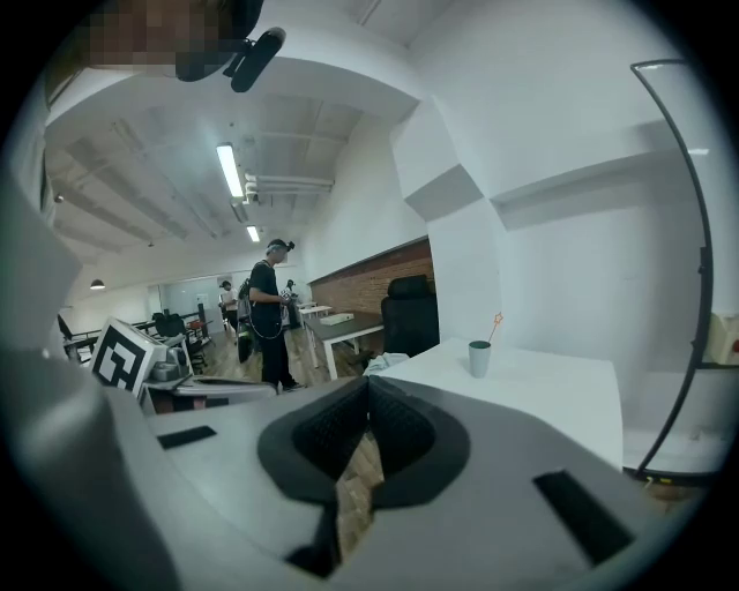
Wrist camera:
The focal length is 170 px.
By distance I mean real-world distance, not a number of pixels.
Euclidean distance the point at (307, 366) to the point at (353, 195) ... 96.5in
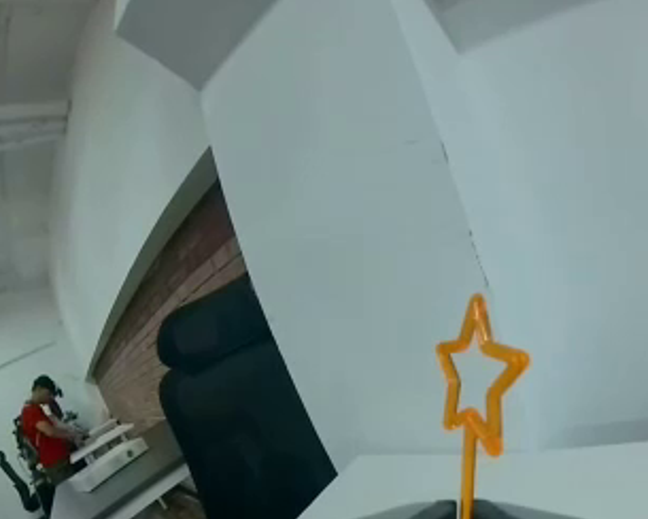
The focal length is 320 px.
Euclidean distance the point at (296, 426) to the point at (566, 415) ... 22.4in
